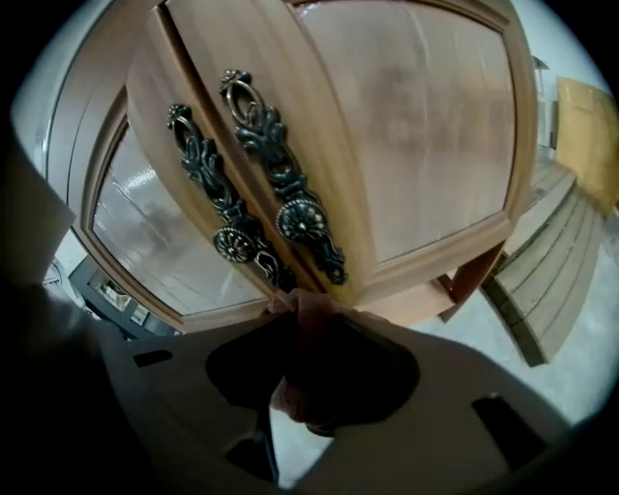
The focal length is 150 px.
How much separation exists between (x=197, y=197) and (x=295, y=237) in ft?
0.22

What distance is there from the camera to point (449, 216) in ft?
0.31

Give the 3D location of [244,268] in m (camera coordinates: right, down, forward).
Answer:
(-0.056, 0.018, 0.112)

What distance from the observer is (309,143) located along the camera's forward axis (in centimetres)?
6.1

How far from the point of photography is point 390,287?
137 mm

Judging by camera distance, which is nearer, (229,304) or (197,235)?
(197,235)

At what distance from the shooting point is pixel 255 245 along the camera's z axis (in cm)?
7.9

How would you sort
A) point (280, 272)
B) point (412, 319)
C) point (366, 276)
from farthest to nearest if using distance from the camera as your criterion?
1. point (412, 319)
2. point (366, 276)
3. point (280, 272)

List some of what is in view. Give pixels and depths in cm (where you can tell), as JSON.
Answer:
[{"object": "cloth", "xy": [291, 392]}, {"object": "handles", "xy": [302, 219], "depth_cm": 7.9}, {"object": "doors", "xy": [416, 136], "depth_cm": 6.1}]

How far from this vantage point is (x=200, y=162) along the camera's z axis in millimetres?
56

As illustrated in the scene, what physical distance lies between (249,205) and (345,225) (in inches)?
2.35

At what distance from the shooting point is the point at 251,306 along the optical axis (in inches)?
5.88

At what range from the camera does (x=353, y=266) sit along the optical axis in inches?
4.59

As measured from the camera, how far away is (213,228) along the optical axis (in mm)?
86

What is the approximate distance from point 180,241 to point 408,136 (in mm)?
168

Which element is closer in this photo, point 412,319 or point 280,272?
point 280,272

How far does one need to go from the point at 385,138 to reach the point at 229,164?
0.08m

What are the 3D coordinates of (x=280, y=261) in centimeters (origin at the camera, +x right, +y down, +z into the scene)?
(-2.4, 1.1, 10.3)
